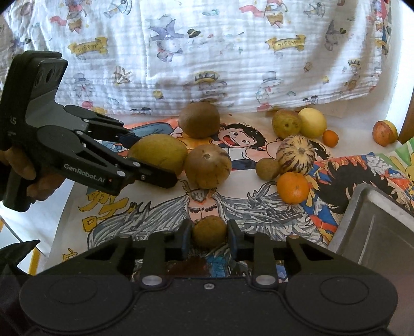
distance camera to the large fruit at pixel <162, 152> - 19 cm
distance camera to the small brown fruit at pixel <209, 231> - 14 cm
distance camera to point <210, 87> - 27 cm
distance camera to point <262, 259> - 7 cm
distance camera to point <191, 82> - 26 cm
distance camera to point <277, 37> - 22 cm
